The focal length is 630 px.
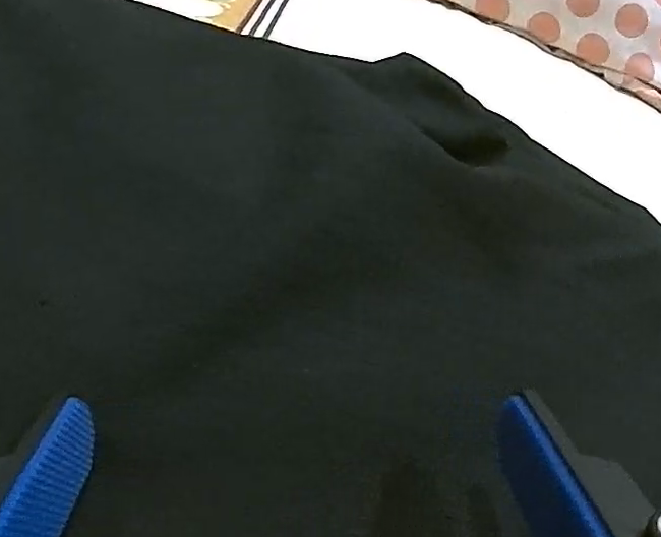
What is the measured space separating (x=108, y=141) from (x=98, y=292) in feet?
0.180

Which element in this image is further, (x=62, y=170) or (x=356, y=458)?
(x=62, y=170)

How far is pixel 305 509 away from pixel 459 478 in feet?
0.113

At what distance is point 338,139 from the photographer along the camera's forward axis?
188mm

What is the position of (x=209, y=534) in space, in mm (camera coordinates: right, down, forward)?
(-21, 48, 105)

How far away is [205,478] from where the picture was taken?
112mm

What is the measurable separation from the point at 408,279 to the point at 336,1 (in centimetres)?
28.5

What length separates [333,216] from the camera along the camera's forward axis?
0.545 feet

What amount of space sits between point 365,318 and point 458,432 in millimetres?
35

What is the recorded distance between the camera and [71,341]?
120 millimetres

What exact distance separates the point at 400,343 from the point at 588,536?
0.077m

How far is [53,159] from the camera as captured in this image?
0.506 feet

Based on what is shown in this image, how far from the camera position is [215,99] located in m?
0.191

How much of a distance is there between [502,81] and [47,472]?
0.358m

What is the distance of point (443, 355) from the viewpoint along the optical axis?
148mm

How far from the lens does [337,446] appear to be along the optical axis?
125 millimetres

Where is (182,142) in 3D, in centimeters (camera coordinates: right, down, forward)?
(-4.2, -3.6, 17.3)

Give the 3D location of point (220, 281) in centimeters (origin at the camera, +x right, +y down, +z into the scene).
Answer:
(-2.5, 0.3, 14.1)

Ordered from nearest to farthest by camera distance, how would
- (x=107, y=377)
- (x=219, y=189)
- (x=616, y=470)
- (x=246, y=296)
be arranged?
(x=616, y=470) < (x=107, y=377) < (x=246, y=296) < (x=219, y=189)

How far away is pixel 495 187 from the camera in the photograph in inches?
7.70

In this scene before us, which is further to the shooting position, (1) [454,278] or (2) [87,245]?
(1) [454,278]

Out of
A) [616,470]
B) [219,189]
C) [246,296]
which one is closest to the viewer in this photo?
[616,470]

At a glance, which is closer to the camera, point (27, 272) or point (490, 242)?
point (27, 272)
